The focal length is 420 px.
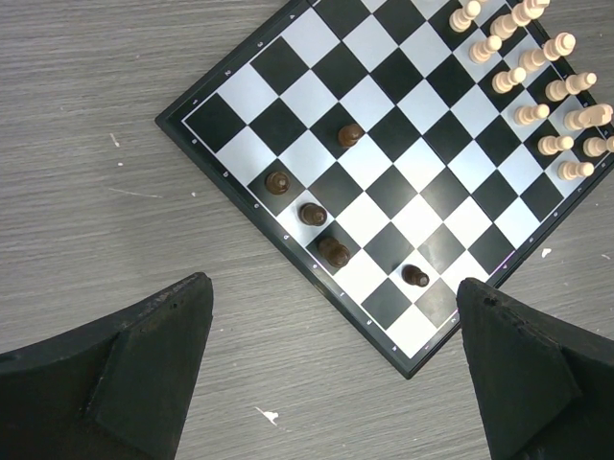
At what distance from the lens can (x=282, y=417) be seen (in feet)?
1.118

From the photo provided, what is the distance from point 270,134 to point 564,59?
257mm

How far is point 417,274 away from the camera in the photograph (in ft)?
1.006

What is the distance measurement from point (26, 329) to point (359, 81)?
30.5cm

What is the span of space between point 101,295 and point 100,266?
0.071ft

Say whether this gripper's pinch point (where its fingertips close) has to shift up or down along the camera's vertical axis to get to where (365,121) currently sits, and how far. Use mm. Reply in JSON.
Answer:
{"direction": "up", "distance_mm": 102}

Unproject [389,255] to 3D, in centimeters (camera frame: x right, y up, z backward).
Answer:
(6.6, -2.0, -32.4)

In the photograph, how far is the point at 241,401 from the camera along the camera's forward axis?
336 mm

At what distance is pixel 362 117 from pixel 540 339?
0.256 meters

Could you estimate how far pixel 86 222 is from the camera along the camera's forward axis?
1.032 ft

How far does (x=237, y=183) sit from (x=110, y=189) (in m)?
0.093

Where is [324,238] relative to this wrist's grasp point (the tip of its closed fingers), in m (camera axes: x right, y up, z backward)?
(0.004, 0.013, -0.168)

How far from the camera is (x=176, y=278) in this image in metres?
0.324

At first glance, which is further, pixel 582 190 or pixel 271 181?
pixel 582 190

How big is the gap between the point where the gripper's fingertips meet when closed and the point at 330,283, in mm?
174

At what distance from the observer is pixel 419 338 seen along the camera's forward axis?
1.092ft

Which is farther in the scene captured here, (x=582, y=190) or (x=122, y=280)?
(x=582, y=190)

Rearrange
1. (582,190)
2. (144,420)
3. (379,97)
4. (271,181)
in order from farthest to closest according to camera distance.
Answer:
1. (582,190)
2. (379,97)
3. (271,181)
4. (144,420)

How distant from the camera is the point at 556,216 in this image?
1.116 feet

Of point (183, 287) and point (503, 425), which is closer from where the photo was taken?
point (503, 425)

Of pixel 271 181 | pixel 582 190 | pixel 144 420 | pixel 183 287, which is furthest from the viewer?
pixel 582 190

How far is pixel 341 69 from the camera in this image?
0.311 metres

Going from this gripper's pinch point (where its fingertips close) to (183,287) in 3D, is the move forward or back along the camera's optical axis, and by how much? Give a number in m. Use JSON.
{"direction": "back", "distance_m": 0.022}

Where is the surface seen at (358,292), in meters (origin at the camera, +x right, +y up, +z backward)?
(0.041, -0.049, -0.324)

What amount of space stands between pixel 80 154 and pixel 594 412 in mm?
335

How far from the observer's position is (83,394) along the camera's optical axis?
0.077 meters

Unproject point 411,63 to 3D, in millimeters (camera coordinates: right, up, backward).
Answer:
(81, 129, -316)
